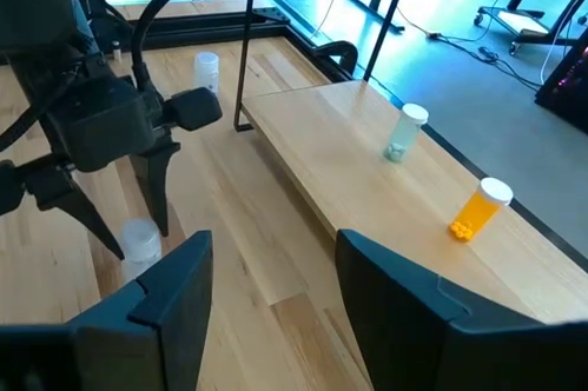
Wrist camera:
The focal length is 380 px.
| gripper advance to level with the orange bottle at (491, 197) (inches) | 7.6 |
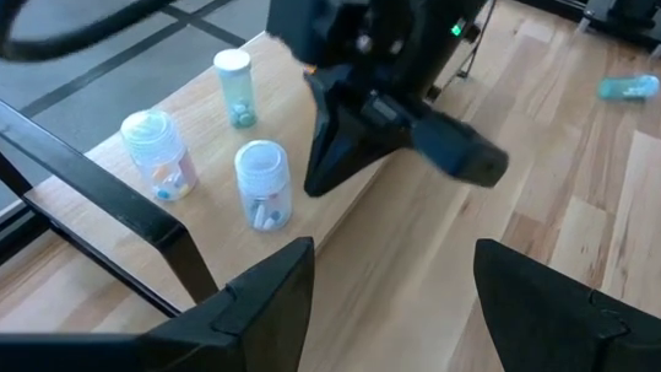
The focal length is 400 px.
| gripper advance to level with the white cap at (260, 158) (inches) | 5.2 |
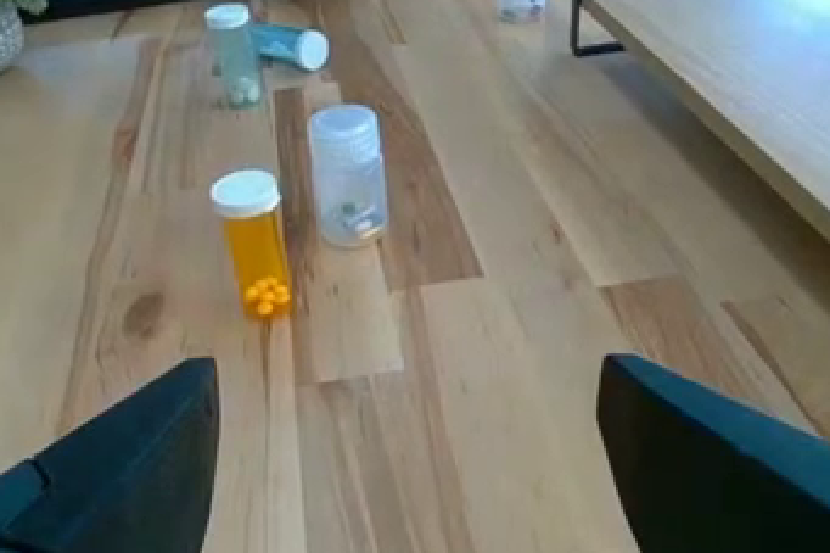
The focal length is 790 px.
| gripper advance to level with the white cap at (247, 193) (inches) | 8.2 |
